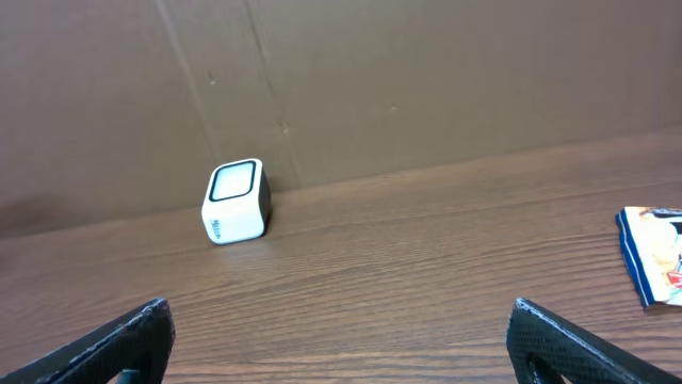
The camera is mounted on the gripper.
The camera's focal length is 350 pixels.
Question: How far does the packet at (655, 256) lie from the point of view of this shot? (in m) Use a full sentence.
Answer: The distance from the camera to the packet at (655, 256) is 0.295 meters.

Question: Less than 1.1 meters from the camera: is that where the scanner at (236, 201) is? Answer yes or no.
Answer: yes

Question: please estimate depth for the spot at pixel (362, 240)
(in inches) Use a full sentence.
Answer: The range from the camera to the spot at pixel (362, 240) is 18.1 inches.

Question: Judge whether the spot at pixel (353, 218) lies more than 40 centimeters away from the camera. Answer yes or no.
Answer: yes

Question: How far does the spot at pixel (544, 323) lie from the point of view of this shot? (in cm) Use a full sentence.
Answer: The range from the camera to the spot at pixel (544, 323) is 7.9 centimeters.

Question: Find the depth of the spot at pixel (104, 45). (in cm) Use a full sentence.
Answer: The estimated depth of the spot at pixel (104, 45) from the camera is 59.1 centimeters.

